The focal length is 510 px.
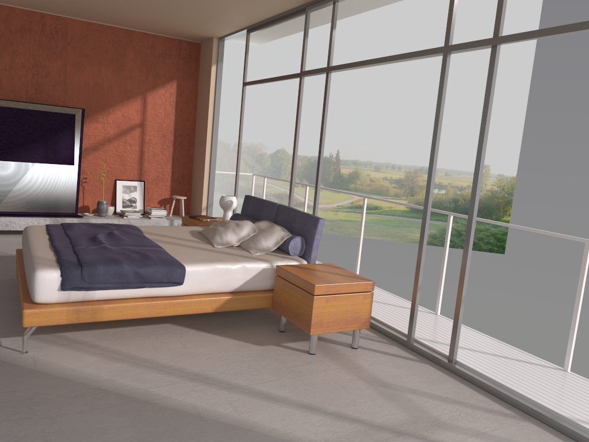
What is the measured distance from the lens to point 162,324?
425 centimetres

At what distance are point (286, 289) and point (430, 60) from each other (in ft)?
71.3

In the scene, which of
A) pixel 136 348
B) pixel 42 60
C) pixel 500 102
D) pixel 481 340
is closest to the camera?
pixel 136 348

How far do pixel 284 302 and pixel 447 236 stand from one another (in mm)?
1778

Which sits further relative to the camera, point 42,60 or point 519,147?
point 519,147

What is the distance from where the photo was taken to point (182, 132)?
8522 mm

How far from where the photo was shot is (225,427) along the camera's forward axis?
9.15ft

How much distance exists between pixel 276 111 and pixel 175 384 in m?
22.6

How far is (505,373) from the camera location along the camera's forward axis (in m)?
3.69

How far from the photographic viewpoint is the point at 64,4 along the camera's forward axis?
22.2 ft

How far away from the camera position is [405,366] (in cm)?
384

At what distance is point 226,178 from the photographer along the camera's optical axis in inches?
1013

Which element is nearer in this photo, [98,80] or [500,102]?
[98,80]

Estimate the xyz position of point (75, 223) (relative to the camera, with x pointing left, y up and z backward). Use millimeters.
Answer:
(2149, -25, -5007)

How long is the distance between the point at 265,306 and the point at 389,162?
817 inches

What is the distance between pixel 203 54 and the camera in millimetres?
8342

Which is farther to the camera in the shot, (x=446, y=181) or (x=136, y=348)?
(x=446, y=181)

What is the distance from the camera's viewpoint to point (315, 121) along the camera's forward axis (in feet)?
80.8

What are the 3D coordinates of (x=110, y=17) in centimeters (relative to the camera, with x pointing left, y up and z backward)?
(261, 289, -725)

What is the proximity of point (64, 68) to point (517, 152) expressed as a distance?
20.7m

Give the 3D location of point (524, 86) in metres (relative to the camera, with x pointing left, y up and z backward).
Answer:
(-10.31, 6.01, -22.82)

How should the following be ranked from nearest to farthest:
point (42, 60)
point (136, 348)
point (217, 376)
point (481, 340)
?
point (217, 376)
point (136, 348)
point (481, 340)
point (42, 60)

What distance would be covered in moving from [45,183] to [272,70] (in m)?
18.9
